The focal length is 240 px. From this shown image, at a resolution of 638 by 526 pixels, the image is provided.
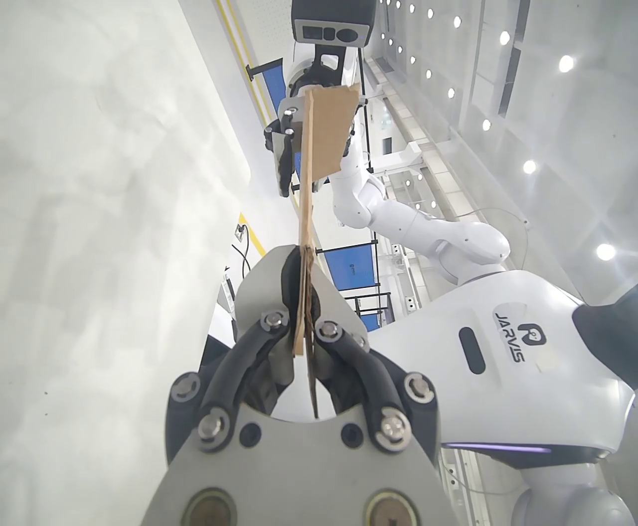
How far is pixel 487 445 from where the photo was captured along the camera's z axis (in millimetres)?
315

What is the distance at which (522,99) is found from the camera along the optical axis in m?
3.476

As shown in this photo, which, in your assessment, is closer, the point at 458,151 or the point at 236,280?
the point at 236,280

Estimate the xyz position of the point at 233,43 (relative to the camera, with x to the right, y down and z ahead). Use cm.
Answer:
(-68.7, -216.5, 217.3)

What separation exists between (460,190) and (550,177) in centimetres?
183.6

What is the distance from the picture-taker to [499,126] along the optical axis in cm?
402.6

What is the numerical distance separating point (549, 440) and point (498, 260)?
0.320 m

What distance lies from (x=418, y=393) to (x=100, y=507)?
11.79 inches

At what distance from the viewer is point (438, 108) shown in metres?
5.294

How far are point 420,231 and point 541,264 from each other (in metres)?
4.924

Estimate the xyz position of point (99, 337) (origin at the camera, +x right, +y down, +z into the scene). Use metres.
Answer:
(-0.196, 0.068, 0.219)

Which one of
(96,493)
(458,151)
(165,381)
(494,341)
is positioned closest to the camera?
(96,493)

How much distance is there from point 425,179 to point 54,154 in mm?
6703

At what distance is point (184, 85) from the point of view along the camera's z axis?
405 millimetres

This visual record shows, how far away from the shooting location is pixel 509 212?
4.158 metres

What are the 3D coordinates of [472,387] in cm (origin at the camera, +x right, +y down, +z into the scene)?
(23.8, 17.1, 32.7)

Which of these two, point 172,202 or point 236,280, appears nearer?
point 172,202

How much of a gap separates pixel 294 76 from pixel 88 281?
12.66 inches

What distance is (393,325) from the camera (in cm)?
48.5

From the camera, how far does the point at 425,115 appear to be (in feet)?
18.029

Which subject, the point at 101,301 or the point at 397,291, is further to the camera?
the point at 397,291

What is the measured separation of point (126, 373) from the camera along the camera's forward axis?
0.787ft

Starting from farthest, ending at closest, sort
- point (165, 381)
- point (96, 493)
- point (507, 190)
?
point (507, 190) > point (165, 381) > point (96, 493)
